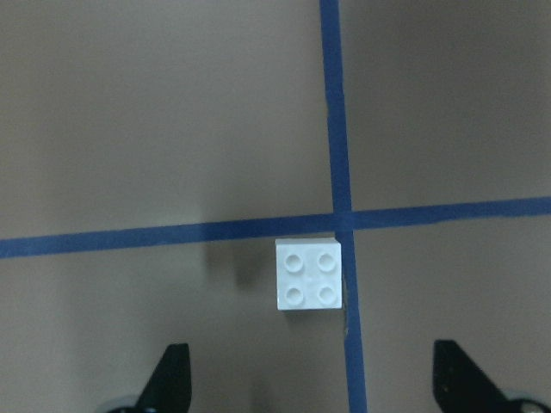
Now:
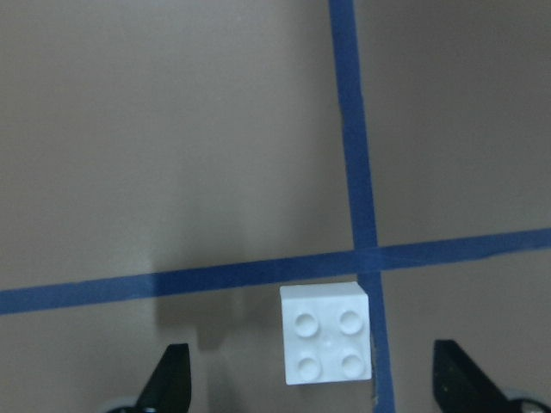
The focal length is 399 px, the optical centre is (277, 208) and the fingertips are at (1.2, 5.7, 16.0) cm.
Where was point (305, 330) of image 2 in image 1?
[293, 267]
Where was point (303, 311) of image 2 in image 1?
[292, 253]
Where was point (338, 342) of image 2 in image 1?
[317, 278]
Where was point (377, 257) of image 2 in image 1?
[351, 219]
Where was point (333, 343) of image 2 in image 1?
[313, 278]
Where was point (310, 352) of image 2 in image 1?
[296, 284]
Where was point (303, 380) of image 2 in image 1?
[290, 306]
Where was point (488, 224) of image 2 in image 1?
[436, 197]
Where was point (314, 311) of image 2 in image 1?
[300, 253]
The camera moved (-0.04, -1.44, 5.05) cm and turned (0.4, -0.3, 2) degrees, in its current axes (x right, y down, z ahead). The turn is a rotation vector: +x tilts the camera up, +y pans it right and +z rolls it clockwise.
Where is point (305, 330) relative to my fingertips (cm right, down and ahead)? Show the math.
In image 1: (293, 267)
Lens distortion: small
With the camera's turn undone = (293, 267) rotated by (-0.4, 0.3, -2) degrees = (297, 269)
Disparity in y = 269 − 330 = -61 px
Pixels from centre = 269 − 208 = 61 px
Depth = (focal length × move down − pixels from centre × move ahead) / disparity = (399 × (-1.44) − 61 × 5.05) / (-61) = (-574.56 − 308.05) / (-61) = -882.61 / (-61) = 14.5 cm
Right of the camera = (x − centre x) × depth / focal length = (305 − 277) × 14.5 / 399 = 1.0 cm
Down from the camera = (y − centre y) × depth / focal length = (330 − 208) × 14.5 / 399 = 4.4 cm
Offset = (right, down, depth) − fingertips = (1.0, 4.4, 14.5) − (1.2, 5.7, 16.0) = (-0.2, -1.3, -1.5) cm
Is that point where the fingertips would close? maybe
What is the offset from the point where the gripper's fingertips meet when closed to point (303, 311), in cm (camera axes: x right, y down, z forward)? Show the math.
In image 1: (292, 253)
Lens distortion: small
With the camera's turn undone = (292, 253) rotated by (-0.4, 0.3, -2) degrees = (296, 255)
Disparity in y = 255 − 311 = -56 px
Pixels from centre = 255 − 208 = 47 px
Depth = (focal length × move down − pixels from centre × move ahead) / disparity = (399 × (-1.44) − 47 × 5.05) / (-56) = (-574.56 − 237.35) / (-56) = -811.91 / (-56) = 14.5 cm
Right of the camera = (x − centre x) × depth / focal length = (303 − 277) × 14.5 / 399 = 0.9 cm
Down from the camera = (y − centre y) × depth / focal length = (311 − 208) × 14.5 / 399 = 3.7 cm
Offset = (right, down, depth) − fingertips = (0.9, 3.7, 14.5) − (1.2, 5.7, 16.0) = (-0.3, -2.0, -1.5) cm
Is that point where the fingertips would close? no
